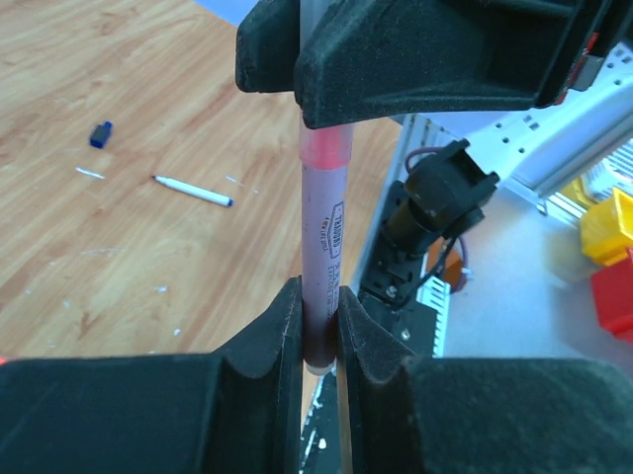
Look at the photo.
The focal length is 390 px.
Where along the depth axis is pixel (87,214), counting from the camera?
36.1cm
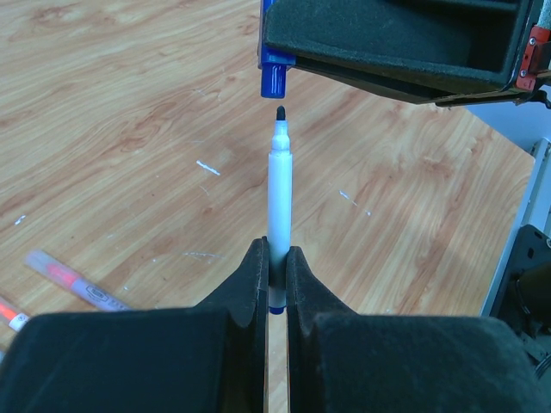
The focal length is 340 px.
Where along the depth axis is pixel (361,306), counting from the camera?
29.9cm
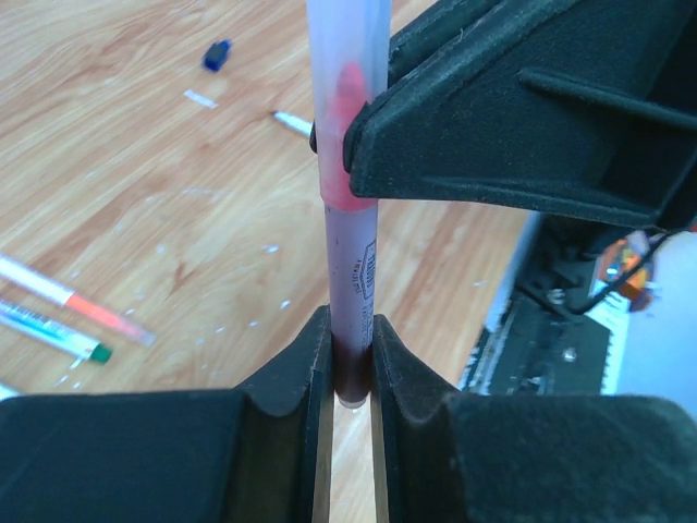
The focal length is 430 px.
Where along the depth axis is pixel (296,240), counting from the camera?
31.9cm
